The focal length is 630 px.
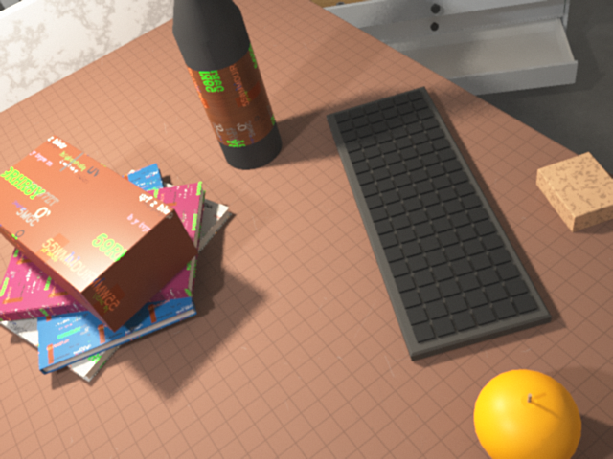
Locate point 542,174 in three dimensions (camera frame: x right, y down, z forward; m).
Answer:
(0.244, -0.057, 0.652)

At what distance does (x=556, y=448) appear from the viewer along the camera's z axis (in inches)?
17.66

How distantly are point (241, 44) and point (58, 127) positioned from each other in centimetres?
39.6

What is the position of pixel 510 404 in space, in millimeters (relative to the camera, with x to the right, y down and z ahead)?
(149, 128, 461)

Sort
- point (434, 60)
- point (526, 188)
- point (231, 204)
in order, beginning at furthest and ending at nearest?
point (434, 60) → point (231, 204) → point (526, 188)

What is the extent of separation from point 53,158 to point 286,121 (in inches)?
11.53

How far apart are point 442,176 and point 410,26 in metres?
1.555

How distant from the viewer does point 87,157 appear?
687 mm

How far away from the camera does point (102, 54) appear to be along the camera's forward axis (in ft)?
3.381

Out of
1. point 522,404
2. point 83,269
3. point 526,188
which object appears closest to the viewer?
point 522,404

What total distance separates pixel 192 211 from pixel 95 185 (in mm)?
107

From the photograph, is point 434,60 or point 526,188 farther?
point 434,60

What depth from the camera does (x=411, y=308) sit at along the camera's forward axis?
1.951 feet

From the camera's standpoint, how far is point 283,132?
817mm

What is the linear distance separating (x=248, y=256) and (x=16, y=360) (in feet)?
0.879

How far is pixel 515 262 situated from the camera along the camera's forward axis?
0.603 metres

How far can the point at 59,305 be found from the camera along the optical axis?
25.81 inches

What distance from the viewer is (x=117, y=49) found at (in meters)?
1.038

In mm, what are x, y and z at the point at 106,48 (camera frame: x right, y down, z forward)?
(-325, -296, 1029)

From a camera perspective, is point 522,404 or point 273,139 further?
point 273,139

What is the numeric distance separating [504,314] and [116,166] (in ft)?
1.759

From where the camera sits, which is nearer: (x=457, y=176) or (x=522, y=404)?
(x=522, y=404)

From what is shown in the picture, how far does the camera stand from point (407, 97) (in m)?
0.789
